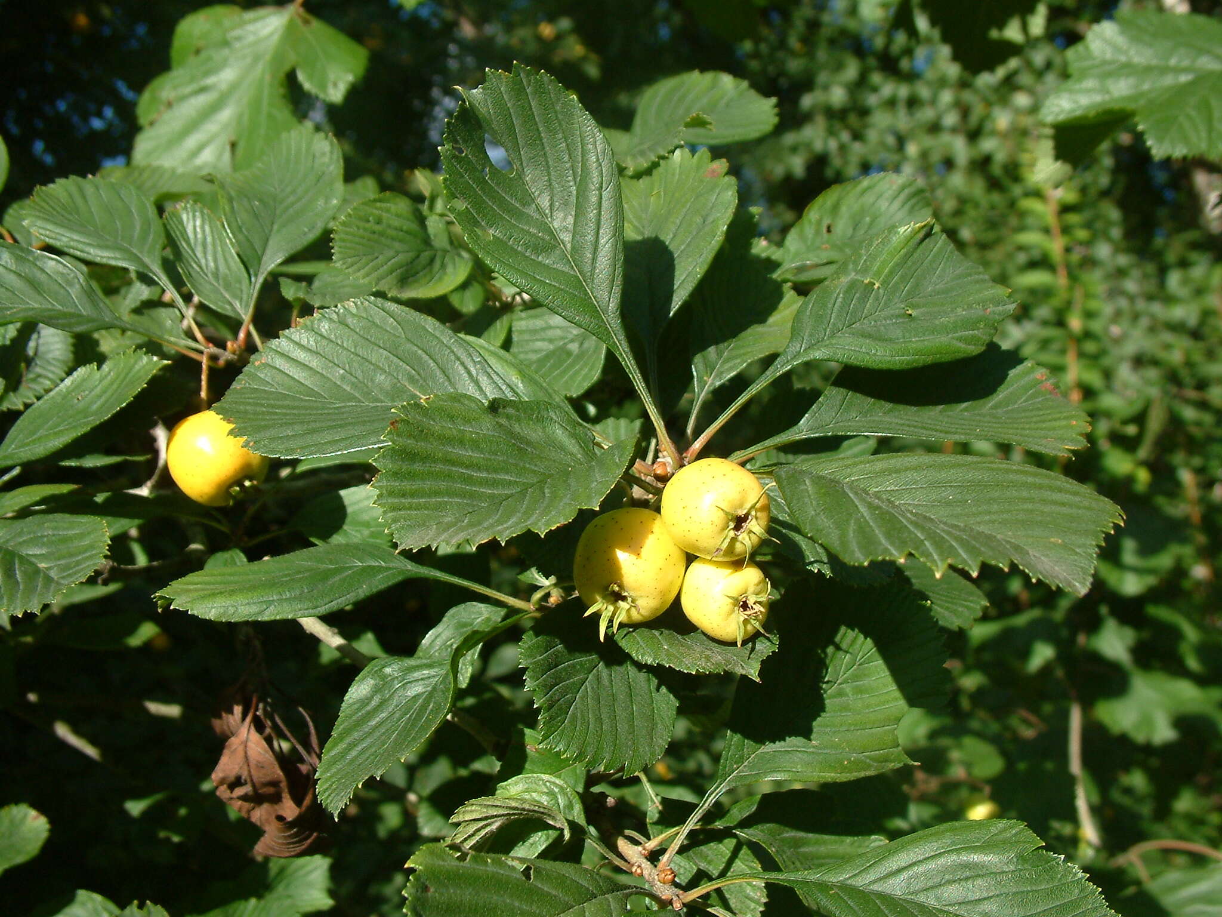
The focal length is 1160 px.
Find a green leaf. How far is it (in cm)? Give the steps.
Pixel: (947, 406)
Endpoints: (742, 452), (1077, 406)
Size in the image = √((1077 − 742)² + (452 − 406)²) = 338 px
Real size ≈ 6.3 cm
Distance = focal length × real size / size in the image = 1160 × 6.3 / 338 = 21.6 cm
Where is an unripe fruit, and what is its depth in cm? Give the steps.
Pixel: (627, 568)
Endpoints: (614, 631), (637, 508)
Size in the image = √((637 − 614)² + (631 − 508)²) = 125 px
Real size ≈ 2.0 cm
Distance = focal length × real size / size in the image = 1160 × 2.0 / 125 = 18.6 cm
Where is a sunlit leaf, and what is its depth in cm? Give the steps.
Pixel: (950, 514)
Endpoints: (781, 489), (1111, 528)
Size in the image = √((1111 − 781)² + (528 − 489)²) = 332 px
Real size ≈ 5.2 cm
Distance = focal length × real size / size in the image = 1160 × 5.2 / 332 = 18.2 cm
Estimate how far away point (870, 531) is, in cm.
17.7
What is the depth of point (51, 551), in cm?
22.7
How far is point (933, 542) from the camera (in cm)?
17.4
